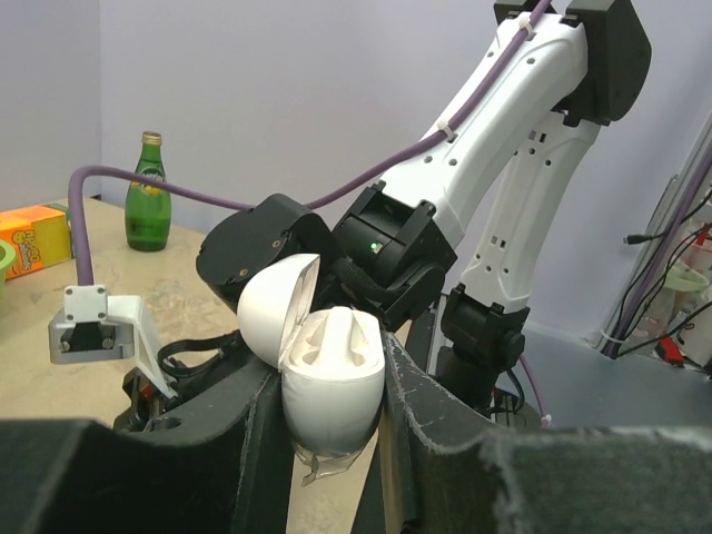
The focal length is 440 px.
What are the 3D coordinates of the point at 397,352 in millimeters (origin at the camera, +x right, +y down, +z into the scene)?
(9, 22, 116)

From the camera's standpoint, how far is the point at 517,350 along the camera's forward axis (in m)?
0.461

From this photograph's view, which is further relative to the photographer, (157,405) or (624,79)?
(624,79)

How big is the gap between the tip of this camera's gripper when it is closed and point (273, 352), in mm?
53

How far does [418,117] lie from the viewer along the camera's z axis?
27.82 inches

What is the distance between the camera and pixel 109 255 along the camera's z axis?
2.179 feet

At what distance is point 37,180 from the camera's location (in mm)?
759

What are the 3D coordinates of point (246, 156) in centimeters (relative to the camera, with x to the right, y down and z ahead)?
(-21.7, -21.2, 80.3)

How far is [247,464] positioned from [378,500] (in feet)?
1.184

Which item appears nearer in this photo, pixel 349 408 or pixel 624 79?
pixel 349 408

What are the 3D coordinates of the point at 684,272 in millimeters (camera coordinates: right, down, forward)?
(535, 2, 713)

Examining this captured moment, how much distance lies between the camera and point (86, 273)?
0.219 metres

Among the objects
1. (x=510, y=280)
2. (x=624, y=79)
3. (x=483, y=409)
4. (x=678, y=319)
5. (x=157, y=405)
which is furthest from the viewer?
(x=678, y=319)

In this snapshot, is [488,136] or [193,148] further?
[193,148]

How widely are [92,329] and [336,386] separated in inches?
7.47

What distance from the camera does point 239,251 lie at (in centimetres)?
22.1

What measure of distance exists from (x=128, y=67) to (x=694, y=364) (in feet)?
3.815

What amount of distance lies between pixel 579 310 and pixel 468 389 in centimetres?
36.7

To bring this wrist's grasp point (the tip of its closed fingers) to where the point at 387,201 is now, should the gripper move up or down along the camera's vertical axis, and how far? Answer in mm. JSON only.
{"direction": "up", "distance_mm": 72}

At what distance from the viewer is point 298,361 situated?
0.106 meters

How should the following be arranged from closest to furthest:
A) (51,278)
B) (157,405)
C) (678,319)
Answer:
(157,405) → (51,278) → (678,319)

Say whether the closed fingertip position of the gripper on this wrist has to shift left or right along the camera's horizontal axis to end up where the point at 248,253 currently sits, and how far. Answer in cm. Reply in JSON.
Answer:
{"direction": "left", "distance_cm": 4.9}

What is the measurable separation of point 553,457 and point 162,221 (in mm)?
748

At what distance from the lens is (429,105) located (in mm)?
696

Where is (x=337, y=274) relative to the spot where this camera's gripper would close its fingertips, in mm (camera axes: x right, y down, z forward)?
(-7, -22, 111)

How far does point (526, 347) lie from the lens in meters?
0.692

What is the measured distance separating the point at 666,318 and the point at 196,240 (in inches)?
32.85
